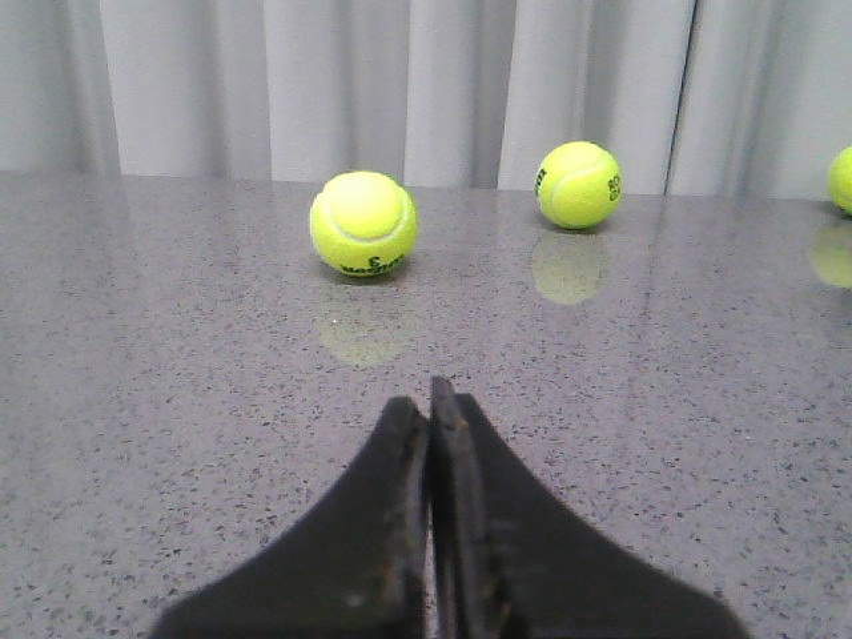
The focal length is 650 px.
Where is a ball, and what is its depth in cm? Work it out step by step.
Location: (362, 213)
Endpoints: (310, 223), (416, 223)
Size in the image = 416 - 310 = 106 px
Actual size: about 6.5 cm
Distance = focal length * actual size / size in the image = 650 * 6.5 / 106 = 39.9 cm
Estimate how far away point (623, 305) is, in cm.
38.9
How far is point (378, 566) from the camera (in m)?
0.066
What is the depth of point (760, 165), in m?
0.645
